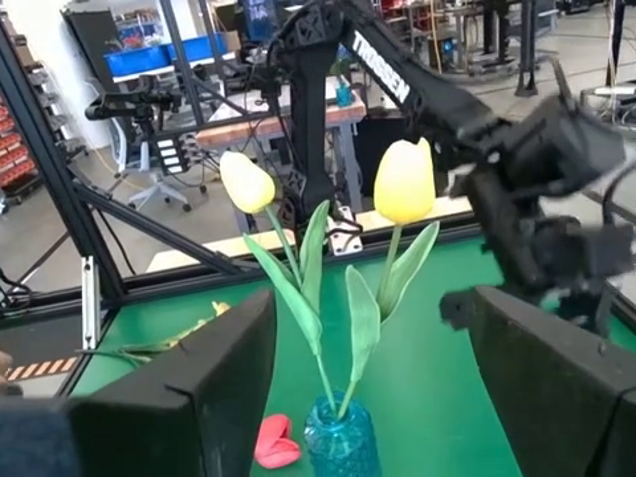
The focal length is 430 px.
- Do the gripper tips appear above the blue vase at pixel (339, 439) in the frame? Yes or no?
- Yes.
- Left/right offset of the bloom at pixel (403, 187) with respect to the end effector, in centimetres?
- Right: 3.2 centimetres.
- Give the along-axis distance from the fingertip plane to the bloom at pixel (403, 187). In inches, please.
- ~5.1 inches.
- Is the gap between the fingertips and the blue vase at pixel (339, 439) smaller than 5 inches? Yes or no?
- No.
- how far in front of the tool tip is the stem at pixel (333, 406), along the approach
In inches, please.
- ~6.3 inches.
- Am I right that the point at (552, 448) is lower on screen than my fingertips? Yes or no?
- Yes.
